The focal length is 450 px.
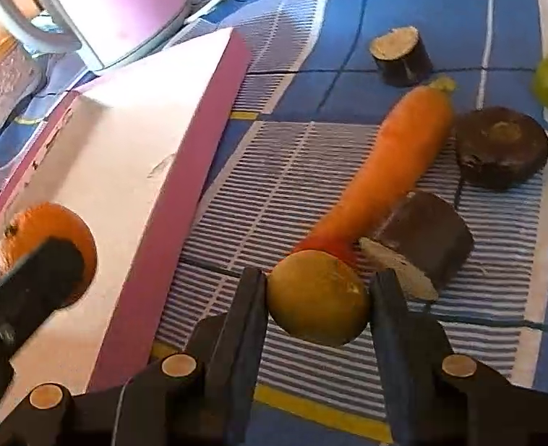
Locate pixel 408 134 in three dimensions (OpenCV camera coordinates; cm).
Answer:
(6.1, -3.9, 19.1)

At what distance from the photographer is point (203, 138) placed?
25.4cm

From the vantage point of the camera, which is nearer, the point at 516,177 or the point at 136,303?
the point at 516,177

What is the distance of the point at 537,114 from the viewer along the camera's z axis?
194 millimetres

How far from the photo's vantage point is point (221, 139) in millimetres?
281

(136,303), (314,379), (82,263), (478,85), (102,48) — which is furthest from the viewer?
(102,48)

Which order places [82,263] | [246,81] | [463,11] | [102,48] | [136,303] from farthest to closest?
1. [102,48]
2. [246,81]
3. [463,11]
4. [136,303]
5. [82,263]

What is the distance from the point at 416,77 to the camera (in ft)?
0.798

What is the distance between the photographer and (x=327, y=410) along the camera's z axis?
15.0cm

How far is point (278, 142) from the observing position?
0.846 ft

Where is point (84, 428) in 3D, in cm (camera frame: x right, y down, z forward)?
(-3.5, 3.8, 7.0)

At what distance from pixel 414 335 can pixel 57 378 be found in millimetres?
195

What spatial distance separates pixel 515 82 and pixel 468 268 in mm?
124

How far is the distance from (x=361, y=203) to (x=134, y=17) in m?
0.357

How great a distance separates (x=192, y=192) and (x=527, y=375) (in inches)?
7.27

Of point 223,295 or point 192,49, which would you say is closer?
point 223,295

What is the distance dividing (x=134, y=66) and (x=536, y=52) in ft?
1.025

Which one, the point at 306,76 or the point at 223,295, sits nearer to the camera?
the point at 223,295

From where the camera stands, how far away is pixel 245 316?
0.101 meters

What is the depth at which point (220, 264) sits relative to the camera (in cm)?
21.4

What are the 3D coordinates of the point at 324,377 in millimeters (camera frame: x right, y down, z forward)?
(18, 58, 159)

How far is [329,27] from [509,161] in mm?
204

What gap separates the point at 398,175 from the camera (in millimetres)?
188
